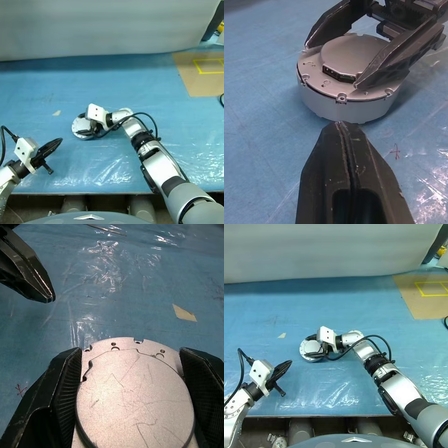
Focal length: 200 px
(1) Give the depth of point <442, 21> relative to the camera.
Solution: 165 mm.
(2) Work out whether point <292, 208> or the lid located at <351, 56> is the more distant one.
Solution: The lid located at <351, 56>.
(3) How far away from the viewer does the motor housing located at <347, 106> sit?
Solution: 147 mm.
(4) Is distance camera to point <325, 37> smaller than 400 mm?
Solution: Yep.
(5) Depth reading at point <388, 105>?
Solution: 161 mm.
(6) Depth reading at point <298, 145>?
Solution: 156 mm.
